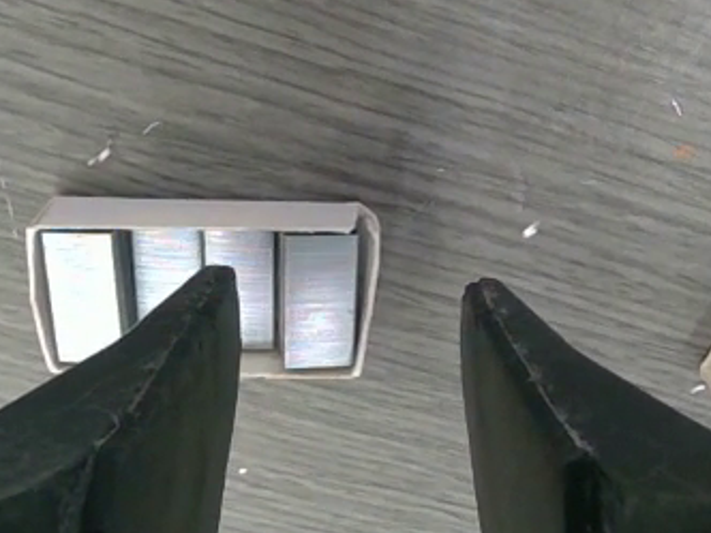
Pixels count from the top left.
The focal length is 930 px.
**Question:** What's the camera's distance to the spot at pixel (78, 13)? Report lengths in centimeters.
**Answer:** 15.1 centimeters

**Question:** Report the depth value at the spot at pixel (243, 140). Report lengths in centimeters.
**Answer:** 16.1 centimeters

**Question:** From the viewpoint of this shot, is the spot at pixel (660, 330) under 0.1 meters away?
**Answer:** No

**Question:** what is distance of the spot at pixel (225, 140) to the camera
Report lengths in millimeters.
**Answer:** 161 millimeters

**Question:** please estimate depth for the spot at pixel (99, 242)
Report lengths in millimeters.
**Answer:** 157 millimeters

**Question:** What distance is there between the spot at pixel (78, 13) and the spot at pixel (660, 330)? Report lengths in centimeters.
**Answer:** 12.0 centimeters

